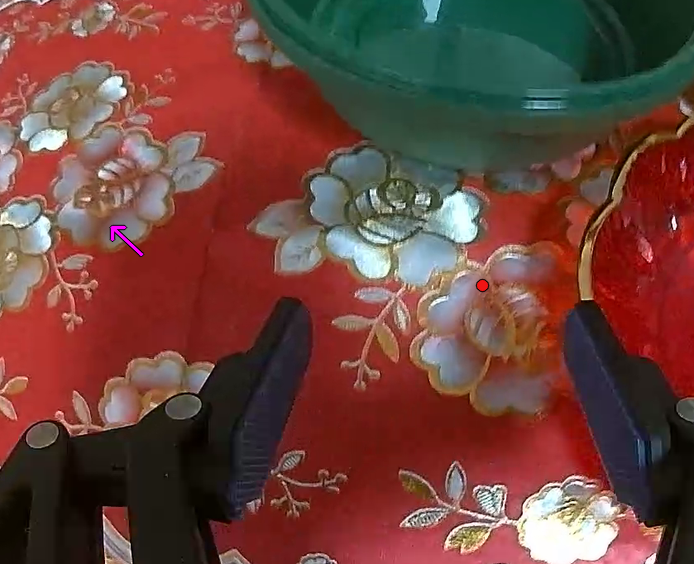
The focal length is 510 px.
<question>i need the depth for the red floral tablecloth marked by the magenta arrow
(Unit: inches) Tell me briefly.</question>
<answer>I'd estimate 7.1 inches.</answer>
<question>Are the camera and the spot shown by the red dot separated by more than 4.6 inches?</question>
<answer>Yep.</answer>
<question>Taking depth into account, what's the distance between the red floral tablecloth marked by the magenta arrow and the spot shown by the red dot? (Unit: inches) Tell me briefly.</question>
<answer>That's roughly 5.4 inches.</answer>
